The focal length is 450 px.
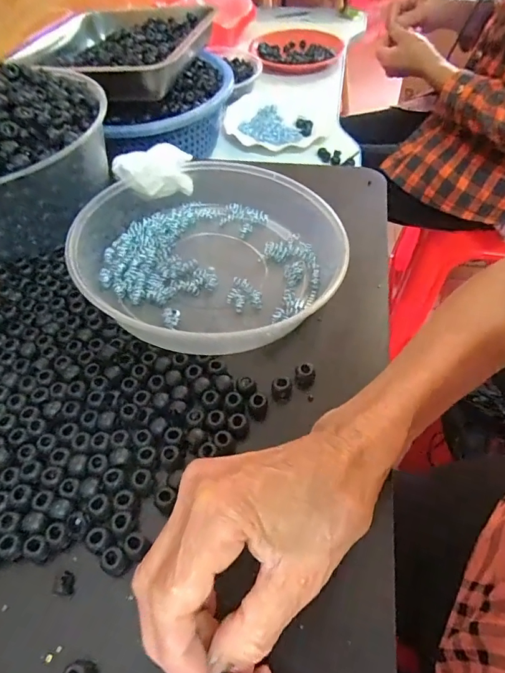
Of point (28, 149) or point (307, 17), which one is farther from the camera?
point (307, 17)

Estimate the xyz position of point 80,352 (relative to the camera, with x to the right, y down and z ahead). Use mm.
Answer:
(-138, 13, 355)

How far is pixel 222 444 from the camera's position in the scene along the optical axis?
30.0cm

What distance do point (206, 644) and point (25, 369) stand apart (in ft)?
0.80

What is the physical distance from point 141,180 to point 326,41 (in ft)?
2.50

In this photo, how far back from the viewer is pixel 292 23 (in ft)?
3.58

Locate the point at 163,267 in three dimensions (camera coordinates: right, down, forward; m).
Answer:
(-0.079, -0.062, 0.395)

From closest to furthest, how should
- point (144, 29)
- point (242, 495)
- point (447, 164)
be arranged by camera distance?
point (242, 495), point (144, 29), point (447, 164)

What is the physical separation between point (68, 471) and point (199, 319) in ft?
0.48

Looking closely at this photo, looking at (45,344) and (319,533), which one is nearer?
(319,533)

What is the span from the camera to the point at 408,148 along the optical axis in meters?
0.83

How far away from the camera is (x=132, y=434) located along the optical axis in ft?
1.01

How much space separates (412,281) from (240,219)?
66.7 cm

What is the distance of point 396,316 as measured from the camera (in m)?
1.04

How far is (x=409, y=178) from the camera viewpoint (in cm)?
83.7

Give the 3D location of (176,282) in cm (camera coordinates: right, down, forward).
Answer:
(-6.6, -4.6, 38.3)

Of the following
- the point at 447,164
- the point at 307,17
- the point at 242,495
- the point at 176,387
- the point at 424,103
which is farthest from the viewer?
the point at 307,17

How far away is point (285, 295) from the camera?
37.9 cm

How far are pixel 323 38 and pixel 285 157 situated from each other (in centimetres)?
46.4

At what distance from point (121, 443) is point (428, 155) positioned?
0.77m

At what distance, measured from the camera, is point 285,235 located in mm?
442

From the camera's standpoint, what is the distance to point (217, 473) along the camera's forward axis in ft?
0.64

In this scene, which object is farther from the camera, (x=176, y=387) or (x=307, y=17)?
(x=307, y=17)
